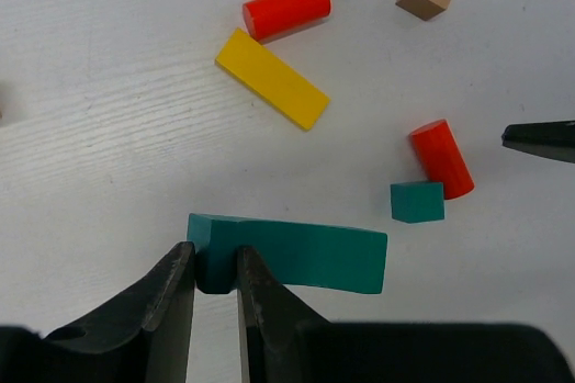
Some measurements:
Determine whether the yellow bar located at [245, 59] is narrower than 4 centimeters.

yep

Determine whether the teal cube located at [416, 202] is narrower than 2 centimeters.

nope

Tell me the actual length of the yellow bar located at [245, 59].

7.4 centimeters

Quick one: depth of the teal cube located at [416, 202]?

27.6 centimeters

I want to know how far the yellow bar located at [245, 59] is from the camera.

26.8 centimeters

